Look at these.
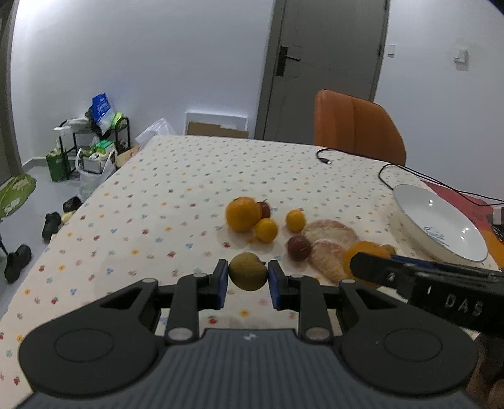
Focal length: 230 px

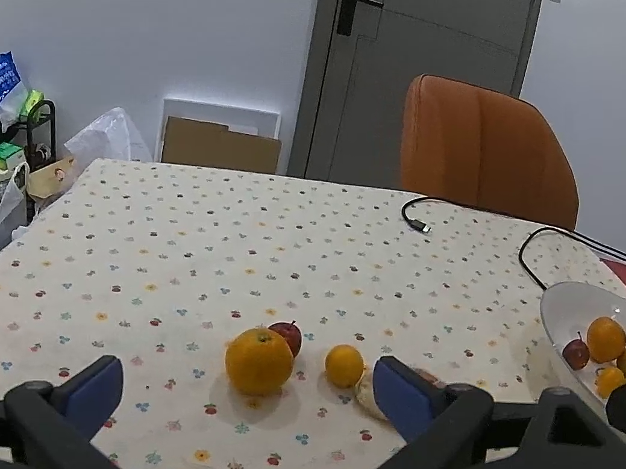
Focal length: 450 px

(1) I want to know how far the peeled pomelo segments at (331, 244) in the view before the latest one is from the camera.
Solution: 22.9 centimeters
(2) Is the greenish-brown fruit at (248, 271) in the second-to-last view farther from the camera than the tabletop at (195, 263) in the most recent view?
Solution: no
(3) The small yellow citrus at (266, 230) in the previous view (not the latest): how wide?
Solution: 2.5 centimeters
